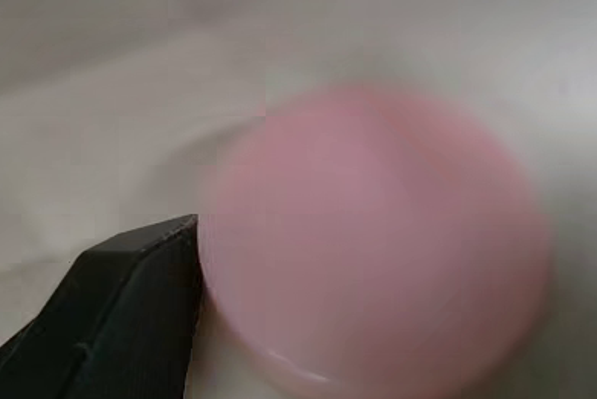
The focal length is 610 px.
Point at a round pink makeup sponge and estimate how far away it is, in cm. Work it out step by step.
Pixel: (374, 242)
Endpoints: (268, 116), (480, 376)
Apparent span = √((480 − 268)² + (376 − 116)²) = 335 px
True span ≈ 5.5 cm
Depth = focal length × true span ÷ apparent span = 610 × 5.5 ÷ 335 = 10.0 cm
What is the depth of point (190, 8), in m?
0.125
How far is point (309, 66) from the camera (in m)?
0.117
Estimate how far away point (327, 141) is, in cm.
10.2
